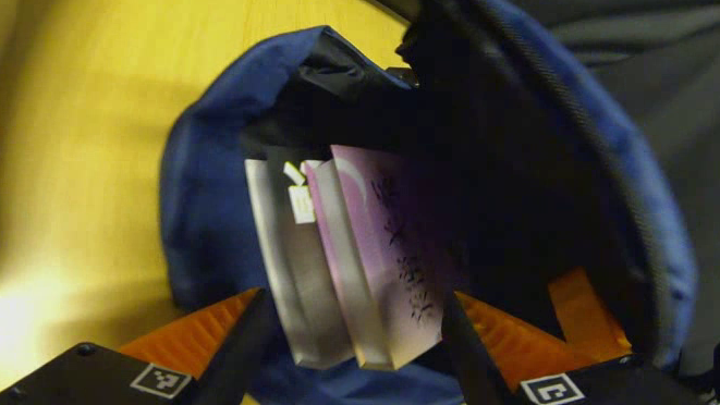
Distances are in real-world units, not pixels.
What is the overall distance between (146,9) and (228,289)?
0.241 meters

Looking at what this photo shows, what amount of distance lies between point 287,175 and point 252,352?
0.130 meters

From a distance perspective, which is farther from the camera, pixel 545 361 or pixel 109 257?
pixel 109 257

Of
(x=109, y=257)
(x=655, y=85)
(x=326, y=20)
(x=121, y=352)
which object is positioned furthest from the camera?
(x=655, y=85)

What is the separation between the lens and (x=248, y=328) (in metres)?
0.123

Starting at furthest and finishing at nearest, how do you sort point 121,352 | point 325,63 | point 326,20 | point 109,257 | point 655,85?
point 655,85 > point 326,20 > point 325,63 > point 109,257 > point 121,352

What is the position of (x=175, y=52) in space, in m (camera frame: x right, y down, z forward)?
(-0.141, -0.123, 0.213)

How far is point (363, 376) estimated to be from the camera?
0.753ft

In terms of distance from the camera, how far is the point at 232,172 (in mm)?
212

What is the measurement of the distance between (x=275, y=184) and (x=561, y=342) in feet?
0.599

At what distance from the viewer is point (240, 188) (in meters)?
0.215

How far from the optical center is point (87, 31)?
0.518 feet

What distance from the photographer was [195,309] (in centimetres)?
17.2

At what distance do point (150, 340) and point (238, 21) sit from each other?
29.1cm

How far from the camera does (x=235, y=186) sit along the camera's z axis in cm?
21.3

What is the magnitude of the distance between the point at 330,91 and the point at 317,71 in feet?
0.071

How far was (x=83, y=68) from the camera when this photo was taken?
159mm

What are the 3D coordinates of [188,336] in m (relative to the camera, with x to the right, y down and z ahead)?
(-0.059, 0.056, 0.104)

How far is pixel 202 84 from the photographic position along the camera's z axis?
8.92 inches

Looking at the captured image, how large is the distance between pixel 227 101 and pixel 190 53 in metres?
0.094

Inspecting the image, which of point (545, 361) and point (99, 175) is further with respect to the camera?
point (99, 175)

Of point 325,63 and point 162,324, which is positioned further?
point 325,63

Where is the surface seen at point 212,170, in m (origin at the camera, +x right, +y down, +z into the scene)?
(-0.091, -0.020, 0.200)
